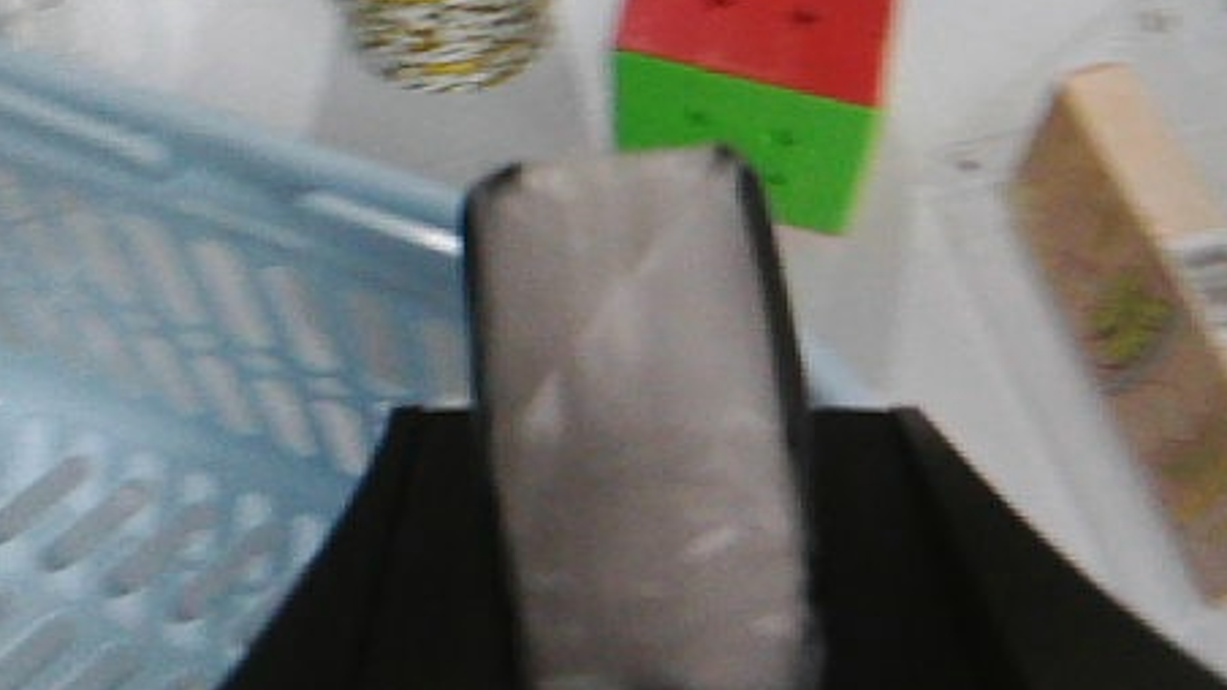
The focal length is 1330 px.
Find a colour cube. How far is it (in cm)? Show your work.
Position in the image: (758, 17)
Edge pixels: (623, 18), (884, 71)
Size in pixels = sqrt((884 - 623)^2 + (71 - 18)^2) = 266 px
Physical size ≈ 8.5 cm
Depth = focal length * physical size / size in pixels = 1330 * 8.5 / 266 = 42.5 cm
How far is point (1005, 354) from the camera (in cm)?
47.5
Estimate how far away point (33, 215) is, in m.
0.334
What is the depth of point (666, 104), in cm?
44.8
